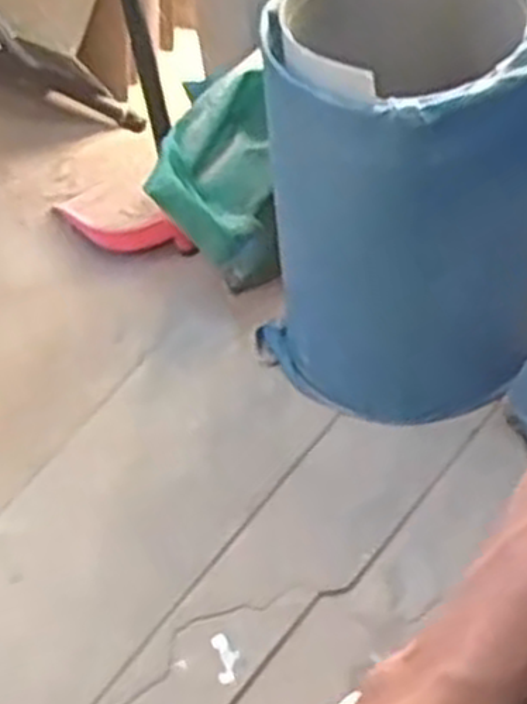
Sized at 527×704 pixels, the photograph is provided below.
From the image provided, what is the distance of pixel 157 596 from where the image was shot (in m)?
1.35

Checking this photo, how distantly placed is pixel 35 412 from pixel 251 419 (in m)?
0.35

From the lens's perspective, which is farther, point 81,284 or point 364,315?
point 81,284

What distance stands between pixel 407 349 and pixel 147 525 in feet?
1.41

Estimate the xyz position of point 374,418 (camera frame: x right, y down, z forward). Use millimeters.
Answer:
(157, 95, 1481)

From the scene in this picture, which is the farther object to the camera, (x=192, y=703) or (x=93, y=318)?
(x=93, y=318)

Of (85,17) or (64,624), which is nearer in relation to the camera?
(64,624)

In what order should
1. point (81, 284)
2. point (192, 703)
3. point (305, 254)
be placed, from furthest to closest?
point (81, 284) > point (305, 254) > point (192, 703)

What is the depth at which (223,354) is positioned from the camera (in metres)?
1.57

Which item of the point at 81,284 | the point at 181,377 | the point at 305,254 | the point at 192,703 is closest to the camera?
the point at 192,703

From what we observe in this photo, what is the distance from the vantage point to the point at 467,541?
134.4cm

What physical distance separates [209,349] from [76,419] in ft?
0.78

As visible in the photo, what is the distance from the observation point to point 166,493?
1434 millimetres

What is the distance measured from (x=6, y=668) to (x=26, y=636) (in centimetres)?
4.6

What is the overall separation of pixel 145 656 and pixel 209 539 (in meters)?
0.20

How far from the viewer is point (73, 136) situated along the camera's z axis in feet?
6.45

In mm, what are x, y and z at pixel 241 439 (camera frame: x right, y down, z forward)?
(-31, 125, 1480)

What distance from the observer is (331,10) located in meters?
1.23

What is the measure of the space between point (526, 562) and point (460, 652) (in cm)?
3.6

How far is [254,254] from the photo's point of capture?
1533mm

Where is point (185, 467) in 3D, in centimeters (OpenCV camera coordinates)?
(-11.0, 16.2, 145.2)

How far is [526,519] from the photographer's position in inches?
13.36

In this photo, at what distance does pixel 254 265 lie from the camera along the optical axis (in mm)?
1569
